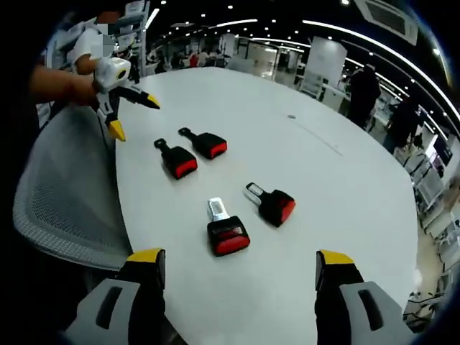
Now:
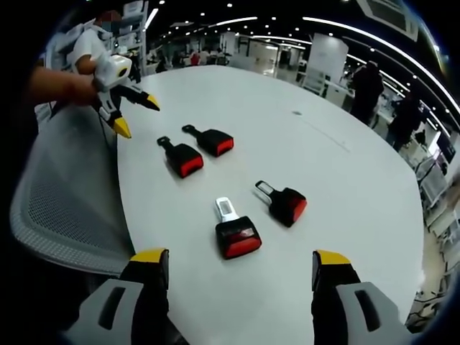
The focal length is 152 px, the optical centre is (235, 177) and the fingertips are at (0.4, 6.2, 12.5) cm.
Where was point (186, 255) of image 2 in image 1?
[180, 252]
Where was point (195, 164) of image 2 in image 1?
[189, 166]
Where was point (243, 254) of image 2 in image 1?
[232, 252]
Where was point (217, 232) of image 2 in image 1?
[209, 230]
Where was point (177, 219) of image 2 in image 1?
[172, 219]
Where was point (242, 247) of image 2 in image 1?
[232, 245]
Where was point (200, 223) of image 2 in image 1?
[193, 222]
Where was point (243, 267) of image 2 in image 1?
[233, 265]
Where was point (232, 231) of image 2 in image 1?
[223, 229]
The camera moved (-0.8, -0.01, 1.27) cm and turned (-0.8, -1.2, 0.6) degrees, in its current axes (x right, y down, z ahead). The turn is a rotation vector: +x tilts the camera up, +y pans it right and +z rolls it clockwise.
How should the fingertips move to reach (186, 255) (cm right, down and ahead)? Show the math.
In image 1: (180, 252)
Lens distortion: too large to triangulate
Depth ≈ 17.9 cm
Right of the camera ≈ -6.5 cm
Down from the camera ≈ 10.5 cm
From the fingertips = (right, down, depth) - fingertips = (-6.5, 10.5, 17.9) - (0.4, 6.2, 12.5) = (-6.9, 4.3, 5.4) cm
Between the fingers? no
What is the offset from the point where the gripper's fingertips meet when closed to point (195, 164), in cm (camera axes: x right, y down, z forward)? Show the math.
In image 1: (189, 166)
Lens distortion: small
Without the rotation = (189, 166) rotated by (0.8, 1.2, -0.6) degrees = (192, 164)
Shift in x = 192 - 195 = -3 px, too small to triangulate
Depth ≈ 26.6 cm
Right of the camera ≈ -7.2 cm
Down from the camera ≈ -2.4 cm
From the fingertips = (right, down, depth) - fingertips = (-7.2, -2.4, 26.6) - (0.4, 6.2, 12.5) = (-7.6, -8.6, 14.1) cm
Between the fingers? no
